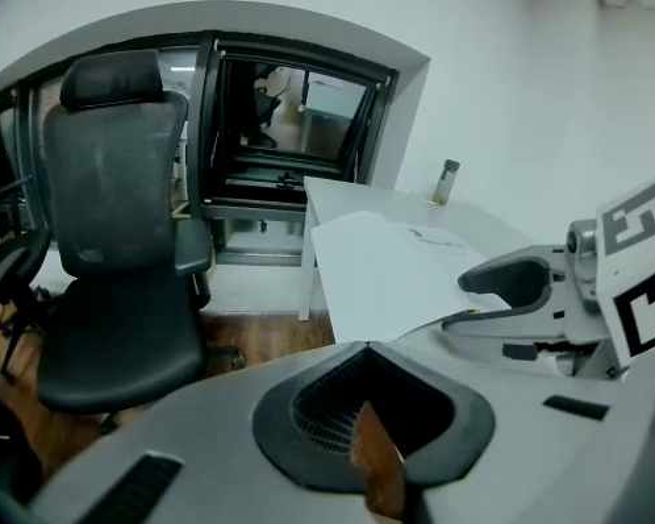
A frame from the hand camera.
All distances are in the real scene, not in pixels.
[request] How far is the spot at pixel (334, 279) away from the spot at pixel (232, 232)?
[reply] 141.1 centimetres
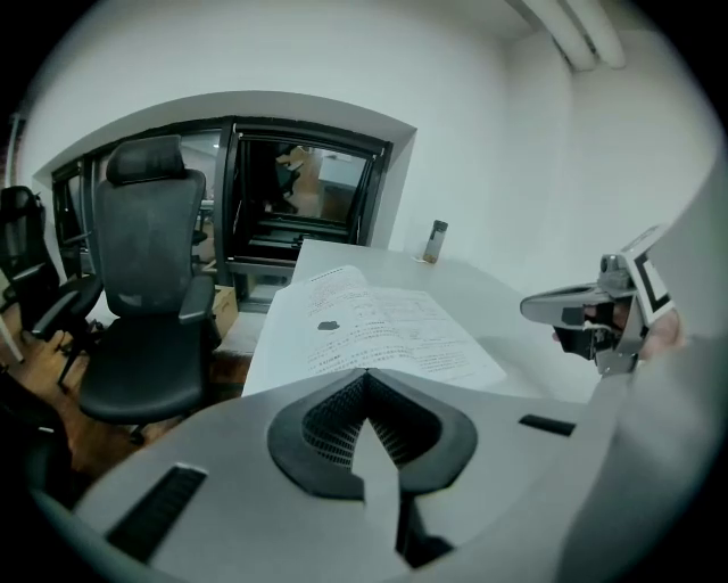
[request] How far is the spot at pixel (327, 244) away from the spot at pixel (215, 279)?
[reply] 92.4 centimetres
